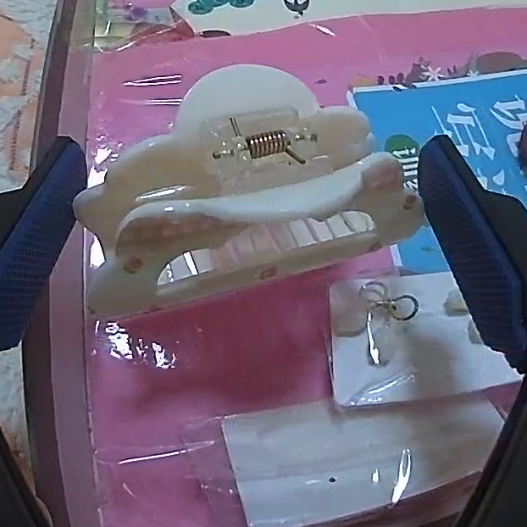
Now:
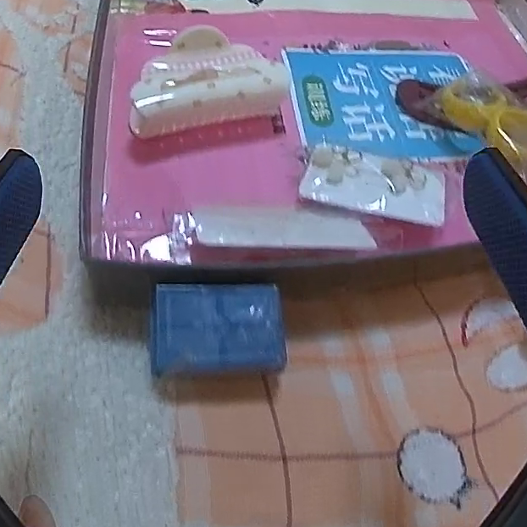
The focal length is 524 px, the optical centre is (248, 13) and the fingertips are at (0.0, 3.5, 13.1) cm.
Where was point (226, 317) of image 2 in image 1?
out of view
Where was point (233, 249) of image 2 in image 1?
out of view
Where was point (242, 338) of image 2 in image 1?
out of view
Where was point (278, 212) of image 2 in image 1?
[372, 442]
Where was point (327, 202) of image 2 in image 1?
[444, 396]
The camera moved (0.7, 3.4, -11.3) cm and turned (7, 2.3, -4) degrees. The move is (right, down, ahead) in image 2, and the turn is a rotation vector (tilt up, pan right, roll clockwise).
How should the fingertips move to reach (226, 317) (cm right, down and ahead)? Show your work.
In image 1: out of view, so can't triangulate
Estimated depth ≈ 14.6 cm
Right of the camera ≈ -0.7 cm
Down from the camera ≈ 9.7 cm
Offset = (right, down, depth) - fingertips = (-0.7, 9.7, 14.6) - (0.0, 3.5, 13.1) = (-0.7, 6.2, 1.5) cm
Would the fingertips close on that exact spot? no
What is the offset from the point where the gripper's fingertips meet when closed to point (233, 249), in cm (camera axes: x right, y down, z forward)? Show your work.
In image 1: out of view, so can't triangulate
Estimated depth ≈ 17.2 cm
Right of the camera ≈ -0.6 cm
Down from the camera ≈ 8.4 cm
Offset = (right, down, depth) - fingertips = (-0.6, 8.4, 17.2) - (0.0, 3.5, 13.1) = (-0.6, 4.9, 4.1) cm
Would the fingertips close on that exact spot? no
